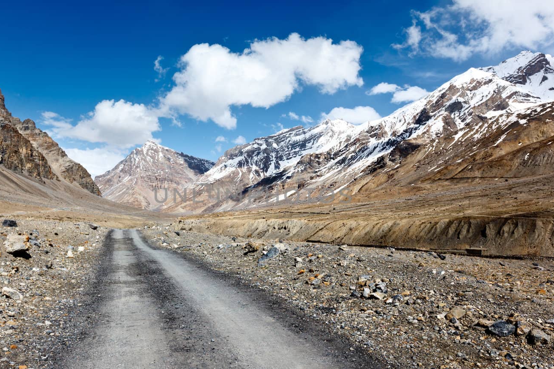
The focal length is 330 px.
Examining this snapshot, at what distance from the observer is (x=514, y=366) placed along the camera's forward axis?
23.8 feet

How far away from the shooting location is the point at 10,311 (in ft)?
29.2

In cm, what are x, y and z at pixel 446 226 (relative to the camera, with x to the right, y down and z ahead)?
(1882, 485, 3800)

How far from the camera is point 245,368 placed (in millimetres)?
6974

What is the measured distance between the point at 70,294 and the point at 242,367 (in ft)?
28.0

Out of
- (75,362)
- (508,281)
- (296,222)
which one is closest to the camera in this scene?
(75,362)

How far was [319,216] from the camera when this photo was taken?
3010 inches

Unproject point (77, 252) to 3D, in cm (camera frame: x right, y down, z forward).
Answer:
(-1338, 463, 2071)

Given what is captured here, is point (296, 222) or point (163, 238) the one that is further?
point (296, 222)

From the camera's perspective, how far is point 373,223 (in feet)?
154

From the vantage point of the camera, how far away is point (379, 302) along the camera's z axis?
36.0 ft

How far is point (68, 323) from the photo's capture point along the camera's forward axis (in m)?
8.88

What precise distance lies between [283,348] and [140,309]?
5482 millimetres

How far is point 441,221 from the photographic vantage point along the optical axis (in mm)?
39179

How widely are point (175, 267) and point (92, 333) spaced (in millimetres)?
10415

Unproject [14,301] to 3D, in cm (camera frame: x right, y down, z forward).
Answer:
(-841, 377, 967)

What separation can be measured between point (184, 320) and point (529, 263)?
75.4ft

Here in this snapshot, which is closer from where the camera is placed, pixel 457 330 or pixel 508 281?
pixel 457 330

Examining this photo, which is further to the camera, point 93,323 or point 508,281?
point 508,281

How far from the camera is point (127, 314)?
33.0 feet

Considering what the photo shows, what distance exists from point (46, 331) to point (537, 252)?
35.2 meters

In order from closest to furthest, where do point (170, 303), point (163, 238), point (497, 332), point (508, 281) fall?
point (497, 332)
point (170, 303)
point (508, 281)
point (163, 238)

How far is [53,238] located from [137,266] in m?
9.33
